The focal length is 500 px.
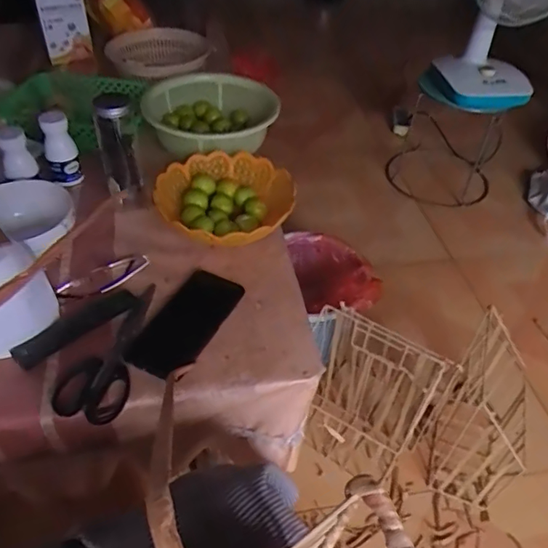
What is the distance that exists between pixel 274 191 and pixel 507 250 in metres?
0.880

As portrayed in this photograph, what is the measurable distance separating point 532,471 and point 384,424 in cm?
28.6

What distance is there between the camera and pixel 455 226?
1.458m

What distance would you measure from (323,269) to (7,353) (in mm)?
645

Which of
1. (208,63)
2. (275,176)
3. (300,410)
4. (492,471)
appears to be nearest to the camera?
(300,410)

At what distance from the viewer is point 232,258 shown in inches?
27.64

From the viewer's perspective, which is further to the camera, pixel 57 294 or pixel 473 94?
pixel 473 94

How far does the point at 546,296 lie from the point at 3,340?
119.5 centimetres

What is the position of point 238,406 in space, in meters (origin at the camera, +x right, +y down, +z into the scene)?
(-0.041, 0.153, 0.580)

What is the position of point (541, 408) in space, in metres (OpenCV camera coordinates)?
(0.555, 0.279, 1.041)

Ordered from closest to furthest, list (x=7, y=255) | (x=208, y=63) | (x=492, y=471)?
(x=7, y=255)
(x=492, y=471)
(x=208, y=63)

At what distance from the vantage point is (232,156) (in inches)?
32.41

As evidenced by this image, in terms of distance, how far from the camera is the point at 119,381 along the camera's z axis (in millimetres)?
551

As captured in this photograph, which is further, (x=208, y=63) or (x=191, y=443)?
(x=208, y=63)

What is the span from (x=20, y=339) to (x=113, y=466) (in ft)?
0.745

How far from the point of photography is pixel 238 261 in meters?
0.700

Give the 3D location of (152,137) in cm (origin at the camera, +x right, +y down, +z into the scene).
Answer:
(-22.1, -24.9, 91.3)

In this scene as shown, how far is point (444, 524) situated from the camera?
87.8 cm

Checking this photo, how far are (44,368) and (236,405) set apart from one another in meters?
0.217

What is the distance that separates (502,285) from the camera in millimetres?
1266

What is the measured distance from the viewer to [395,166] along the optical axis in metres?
1.604

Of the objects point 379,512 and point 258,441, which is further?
point 258,441

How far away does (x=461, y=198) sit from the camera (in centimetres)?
150.3
